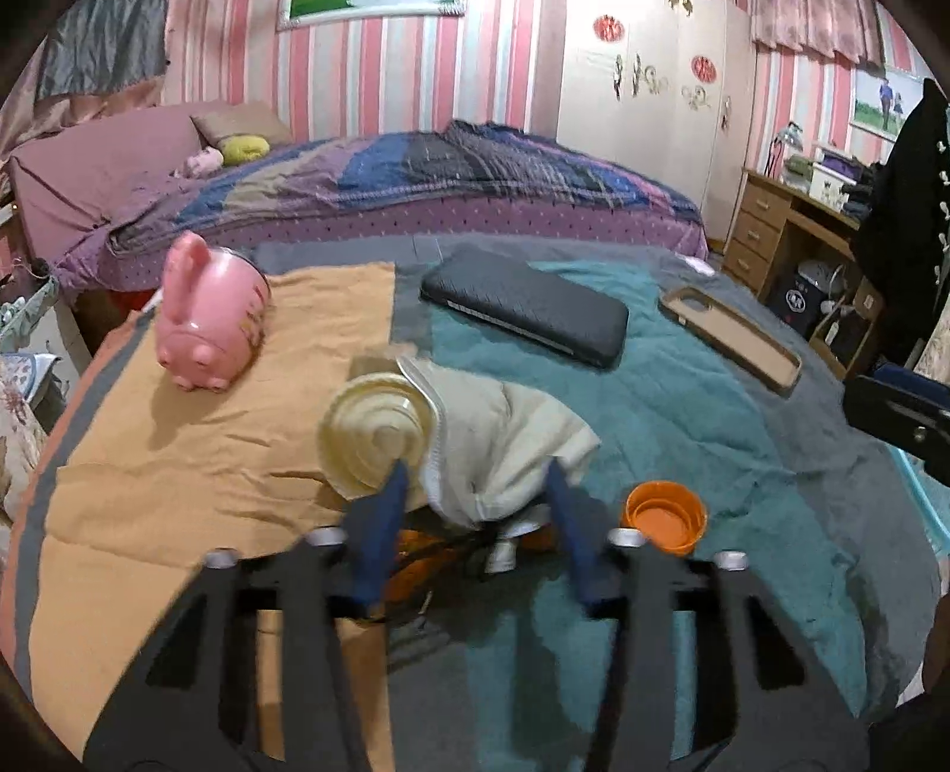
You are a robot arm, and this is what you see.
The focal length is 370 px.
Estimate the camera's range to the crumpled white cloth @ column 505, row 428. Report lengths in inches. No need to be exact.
5 inches

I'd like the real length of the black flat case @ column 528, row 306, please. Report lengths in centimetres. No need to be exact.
15 centimetres

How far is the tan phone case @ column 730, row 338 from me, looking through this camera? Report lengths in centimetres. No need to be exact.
27 centimetres

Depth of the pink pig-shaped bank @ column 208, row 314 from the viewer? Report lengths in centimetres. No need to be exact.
17 centimetres

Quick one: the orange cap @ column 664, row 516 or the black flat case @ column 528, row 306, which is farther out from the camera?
The black flat case

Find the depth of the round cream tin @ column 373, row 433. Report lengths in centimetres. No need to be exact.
15 centimetres

